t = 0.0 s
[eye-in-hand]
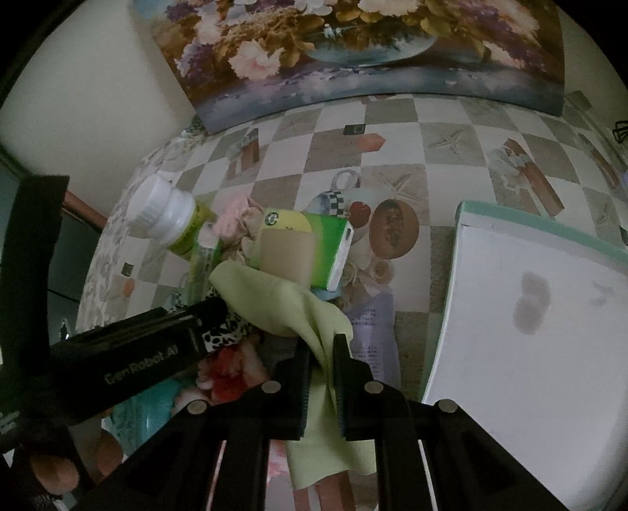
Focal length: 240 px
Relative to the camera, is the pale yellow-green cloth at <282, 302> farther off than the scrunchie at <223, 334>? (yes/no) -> No
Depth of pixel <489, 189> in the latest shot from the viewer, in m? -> 0.159 m
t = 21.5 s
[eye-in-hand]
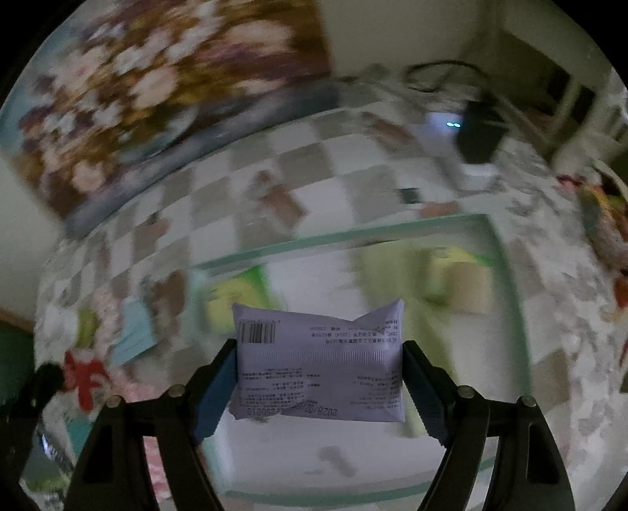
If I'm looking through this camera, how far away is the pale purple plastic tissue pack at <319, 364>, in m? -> 0.099 m
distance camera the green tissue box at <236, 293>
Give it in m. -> 0.202 m
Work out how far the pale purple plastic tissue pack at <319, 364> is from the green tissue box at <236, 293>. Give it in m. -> 0.129 m
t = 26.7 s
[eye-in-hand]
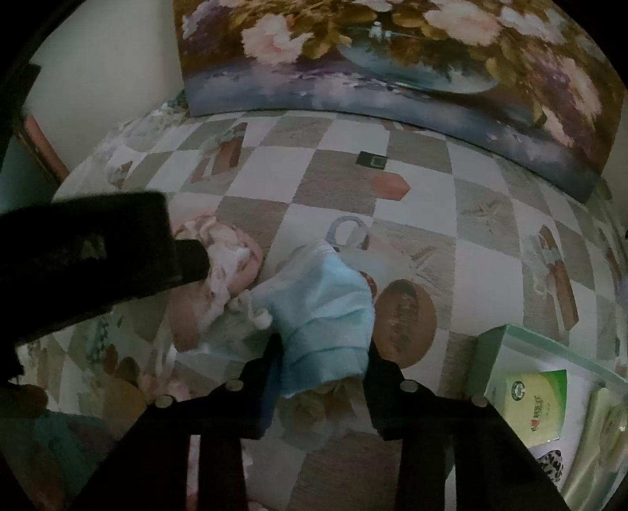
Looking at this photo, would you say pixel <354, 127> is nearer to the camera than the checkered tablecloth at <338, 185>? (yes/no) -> No
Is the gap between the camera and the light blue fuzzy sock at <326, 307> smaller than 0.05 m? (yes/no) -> No
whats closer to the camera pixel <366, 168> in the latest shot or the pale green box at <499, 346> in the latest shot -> The pale green box at <499, 346> in the latest shot
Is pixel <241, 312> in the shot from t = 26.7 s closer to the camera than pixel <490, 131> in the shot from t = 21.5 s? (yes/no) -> Yes
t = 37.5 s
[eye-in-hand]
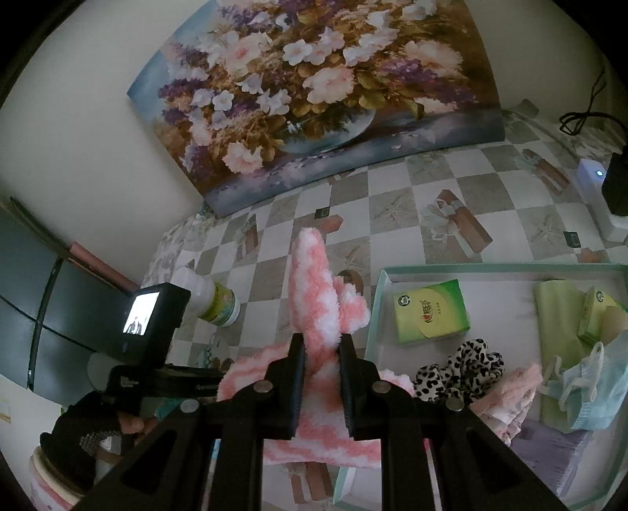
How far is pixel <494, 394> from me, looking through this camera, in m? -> 0.104 m
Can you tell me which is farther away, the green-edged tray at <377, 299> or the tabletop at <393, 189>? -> The tabletop
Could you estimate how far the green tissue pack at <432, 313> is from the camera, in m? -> 0.187 m
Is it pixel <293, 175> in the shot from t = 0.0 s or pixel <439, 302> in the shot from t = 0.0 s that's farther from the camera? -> Pixel <293, 175> in the shot from t = 0.0 s
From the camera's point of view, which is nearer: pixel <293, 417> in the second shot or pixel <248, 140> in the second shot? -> Pixel <293, 417> in the second shot
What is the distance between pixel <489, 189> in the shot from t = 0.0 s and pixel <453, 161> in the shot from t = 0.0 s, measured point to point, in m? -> 0.043 m
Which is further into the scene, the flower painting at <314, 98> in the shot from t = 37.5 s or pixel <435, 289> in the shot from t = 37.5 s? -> The flower painting at <314, 98> in the shot from t = 37.5 s
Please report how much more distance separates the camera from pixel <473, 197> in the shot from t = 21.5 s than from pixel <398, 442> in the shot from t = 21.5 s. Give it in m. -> 0.062 m
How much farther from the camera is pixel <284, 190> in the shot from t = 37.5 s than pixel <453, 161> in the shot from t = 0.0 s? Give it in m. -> 0.251 m
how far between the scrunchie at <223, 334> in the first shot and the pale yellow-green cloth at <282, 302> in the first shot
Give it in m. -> 0.063 m
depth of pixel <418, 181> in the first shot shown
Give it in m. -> 0.186 m
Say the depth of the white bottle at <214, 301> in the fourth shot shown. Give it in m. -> 0.304 m
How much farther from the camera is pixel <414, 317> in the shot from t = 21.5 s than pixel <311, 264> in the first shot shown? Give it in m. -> 0.042 m
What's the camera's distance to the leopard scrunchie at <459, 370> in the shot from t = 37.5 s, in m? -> 0.156 m
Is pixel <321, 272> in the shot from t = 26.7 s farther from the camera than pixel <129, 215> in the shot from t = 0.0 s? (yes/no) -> No
